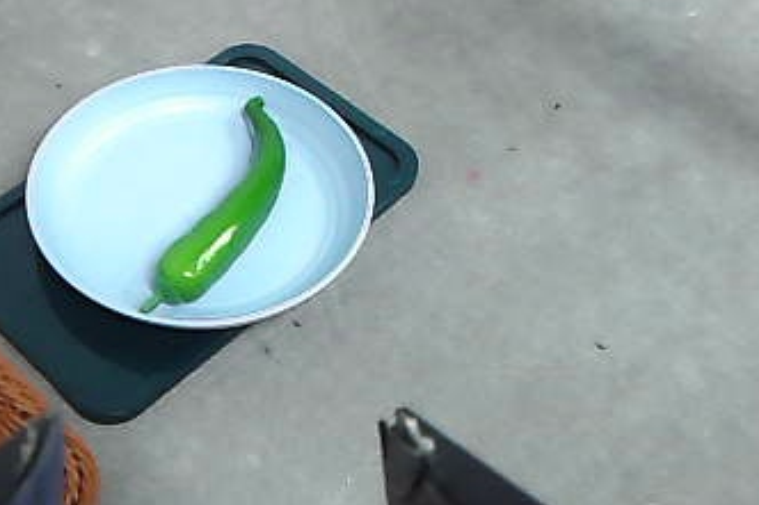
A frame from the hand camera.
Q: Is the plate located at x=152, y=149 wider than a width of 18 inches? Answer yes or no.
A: No.
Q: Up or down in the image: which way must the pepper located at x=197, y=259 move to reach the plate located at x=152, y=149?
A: Up.
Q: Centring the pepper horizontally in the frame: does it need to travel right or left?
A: Right.
